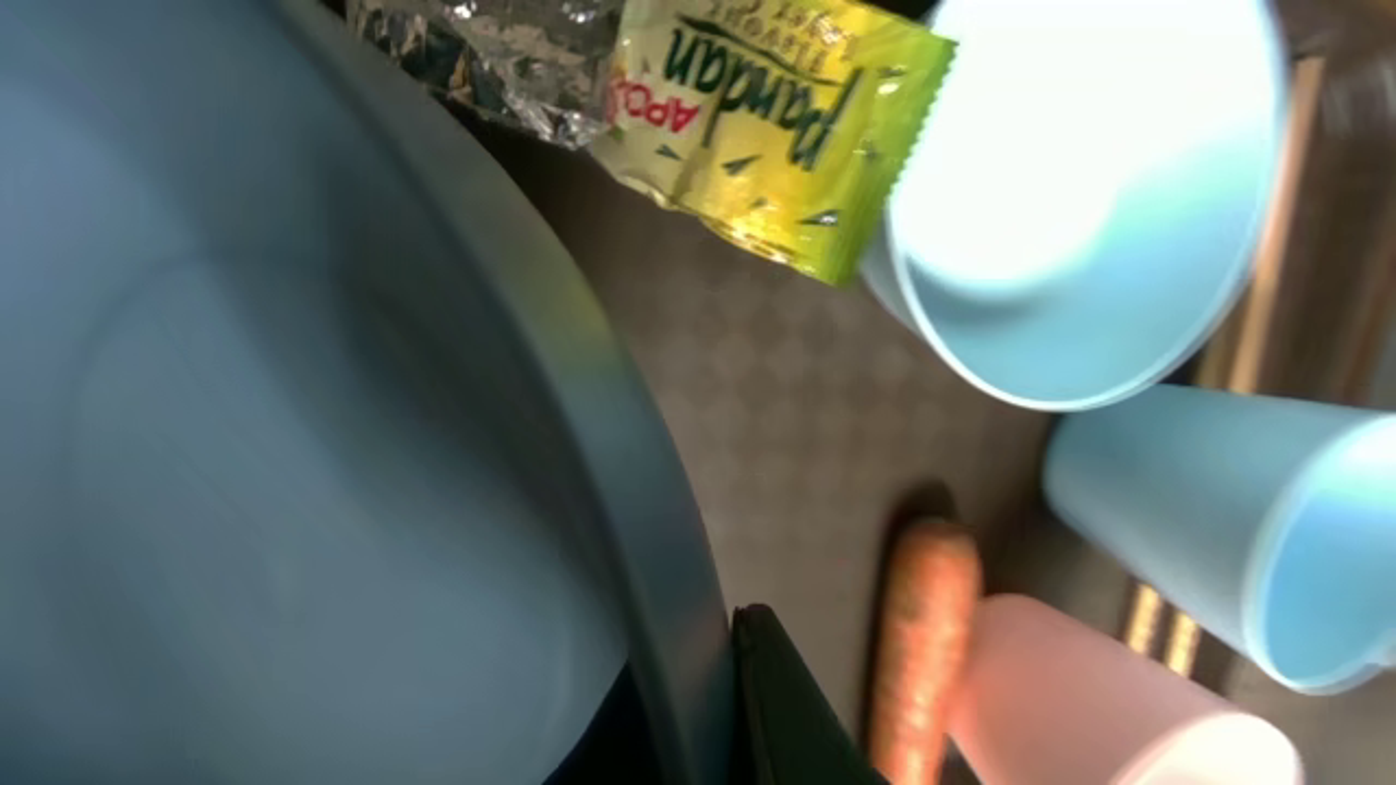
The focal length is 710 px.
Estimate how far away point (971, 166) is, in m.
0.212
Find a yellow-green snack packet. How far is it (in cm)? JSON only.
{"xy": [773, 90], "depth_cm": 14.9}
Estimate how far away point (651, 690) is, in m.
0.063
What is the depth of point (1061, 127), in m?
0.213
